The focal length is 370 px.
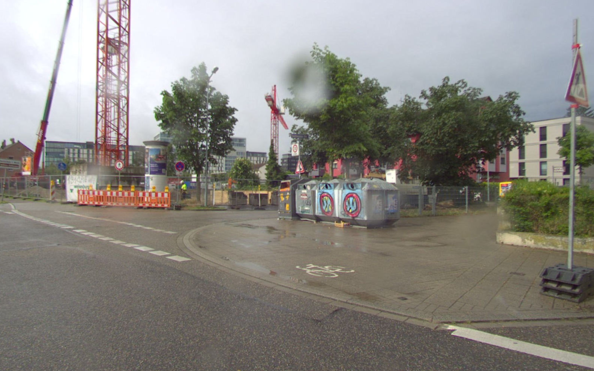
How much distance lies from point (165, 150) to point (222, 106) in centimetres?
473

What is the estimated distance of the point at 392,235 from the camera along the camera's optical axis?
34.8 feet

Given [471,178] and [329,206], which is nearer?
[329,206]

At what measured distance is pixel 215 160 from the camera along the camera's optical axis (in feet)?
86.8

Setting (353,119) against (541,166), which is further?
(541,166)

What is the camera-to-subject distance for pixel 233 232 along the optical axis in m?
11.2

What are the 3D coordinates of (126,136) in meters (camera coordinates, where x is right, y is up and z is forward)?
(-14.46, 4.07, 30.88)

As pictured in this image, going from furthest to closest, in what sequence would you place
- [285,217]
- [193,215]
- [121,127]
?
[121,127] → [193,215] → [285,217]

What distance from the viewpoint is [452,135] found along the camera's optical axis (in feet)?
70.9

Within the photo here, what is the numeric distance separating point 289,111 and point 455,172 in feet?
33.3

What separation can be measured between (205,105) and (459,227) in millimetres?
18384

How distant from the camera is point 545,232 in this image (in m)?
8.67

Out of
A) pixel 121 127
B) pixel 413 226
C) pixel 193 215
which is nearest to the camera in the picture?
pixel 413 226

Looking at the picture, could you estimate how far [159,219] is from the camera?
51.8 feet

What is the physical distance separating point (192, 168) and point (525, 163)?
6424 centimetres

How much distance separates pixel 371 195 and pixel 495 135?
11.7 meters

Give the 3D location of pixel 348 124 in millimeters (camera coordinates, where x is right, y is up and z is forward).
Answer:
(2431, 2824, 17764)

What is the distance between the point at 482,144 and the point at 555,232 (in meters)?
14.5

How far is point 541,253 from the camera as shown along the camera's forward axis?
8.33 m

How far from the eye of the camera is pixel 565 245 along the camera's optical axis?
27.1 feet

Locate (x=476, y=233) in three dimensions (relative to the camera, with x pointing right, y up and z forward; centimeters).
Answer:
(499, -130, 1081)

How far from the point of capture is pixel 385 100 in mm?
31159

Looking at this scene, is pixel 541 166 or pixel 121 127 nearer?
pixel 121 127
